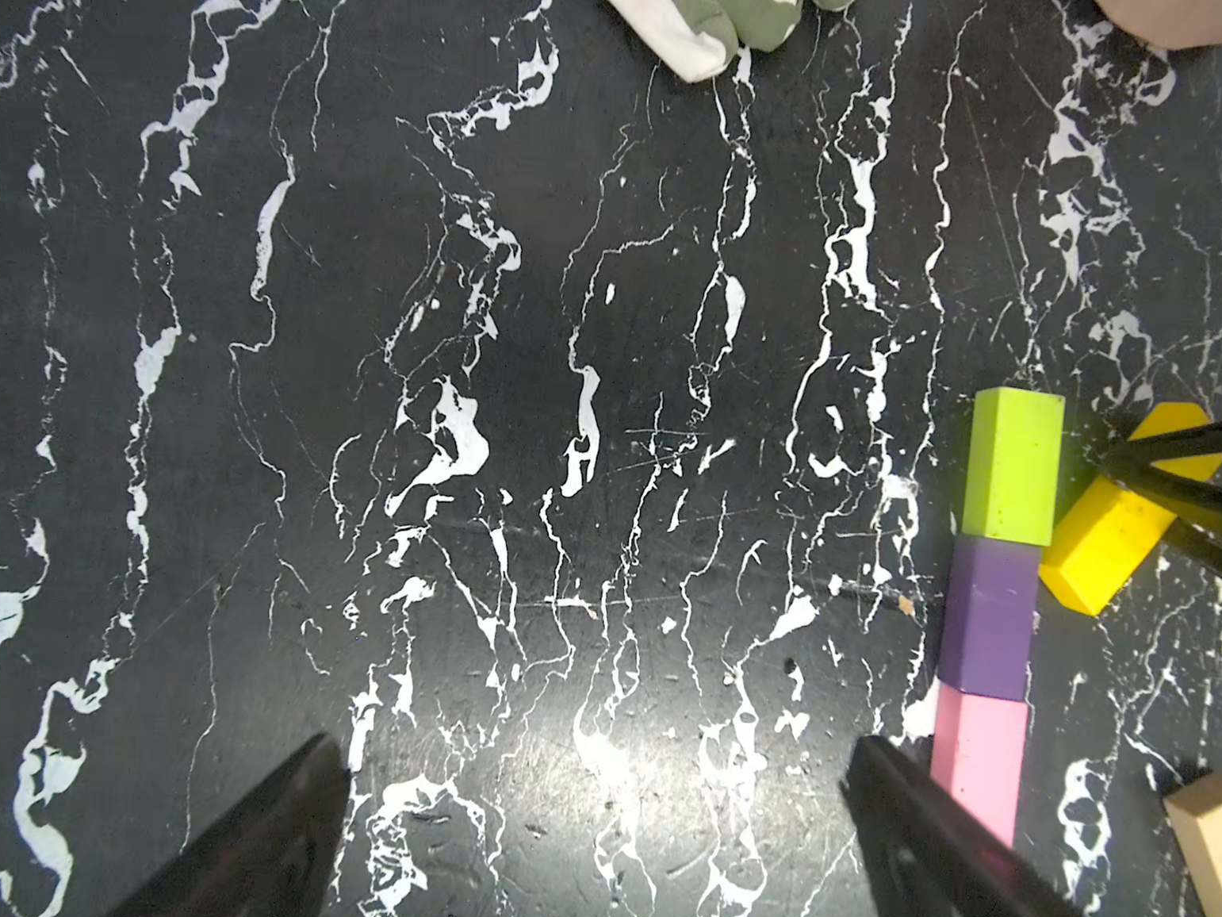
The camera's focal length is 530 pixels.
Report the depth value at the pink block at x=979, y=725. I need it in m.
0.219 m.
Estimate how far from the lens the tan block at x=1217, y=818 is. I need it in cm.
22.4 cm.
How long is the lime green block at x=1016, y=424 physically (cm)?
6.0 cm.
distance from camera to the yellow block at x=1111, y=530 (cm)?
22.1 cm.
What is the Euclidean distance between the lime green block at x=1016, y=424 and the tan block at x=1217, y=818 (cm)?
17.7 cm.
